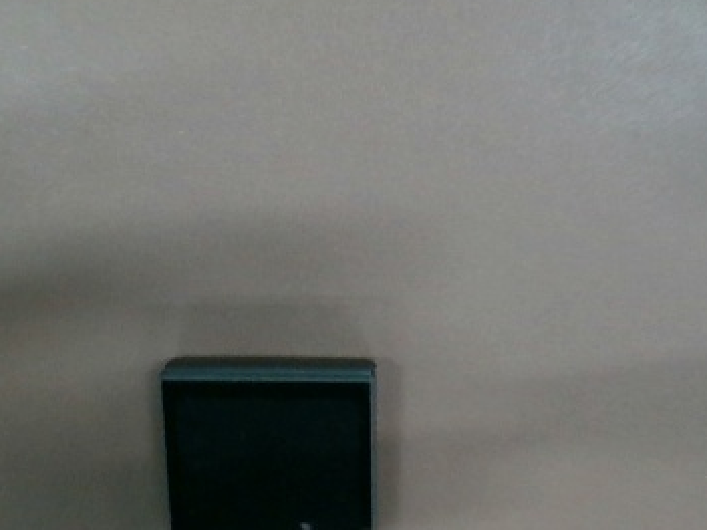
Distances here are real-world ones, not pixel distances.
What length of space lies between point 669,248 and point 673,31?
0.235ft

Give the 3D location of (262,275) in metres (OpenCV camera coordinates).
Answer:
(-0.030, 0.004, 0.274)

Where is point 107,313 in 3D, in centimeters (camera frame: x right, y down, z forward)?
(-8.4, 1.7, 28.2)

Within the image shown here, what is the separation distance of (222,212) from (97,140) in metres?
0.047

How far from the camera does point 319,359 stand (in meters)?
0.274

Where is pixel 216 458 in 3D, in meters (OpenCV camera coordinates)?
(-0.046, 0.066, 0.270)

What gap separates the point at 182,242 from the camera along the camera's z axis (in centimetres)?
27.5

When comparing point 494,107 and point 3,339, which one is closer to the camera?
point 494,107

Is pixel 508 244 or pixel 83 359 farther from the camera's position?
pixel 83 359

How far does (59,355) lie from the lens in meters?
0.287

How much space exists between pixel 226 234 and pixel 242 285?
1.8cm

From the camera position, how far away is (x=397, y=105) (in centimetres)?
25.9

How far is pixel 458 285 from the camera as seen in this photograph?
0.267 metres

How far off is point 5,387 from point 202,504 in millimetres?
83

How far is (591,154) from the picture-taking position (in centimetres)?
25.4

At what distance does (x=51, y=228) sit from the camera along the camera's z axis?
27.9 cm

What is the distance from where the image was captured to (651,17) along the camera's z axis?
0.803 feet

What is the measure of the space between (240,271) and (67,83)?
82mm

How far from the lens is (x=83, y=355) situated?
286 millimetres

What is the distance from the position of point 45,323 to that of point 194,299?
0.175ft
